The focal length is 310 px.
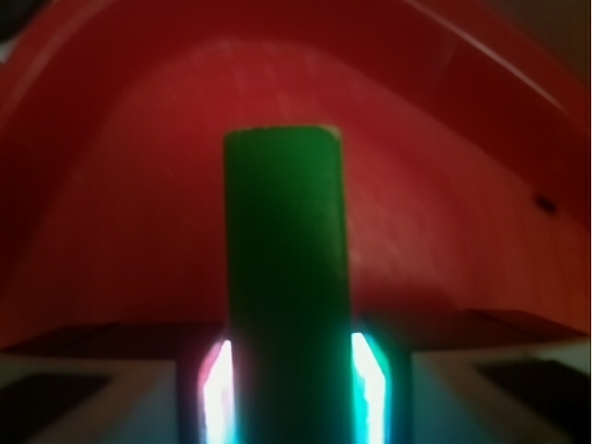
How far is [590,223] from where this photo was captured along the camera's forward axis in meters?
0.08
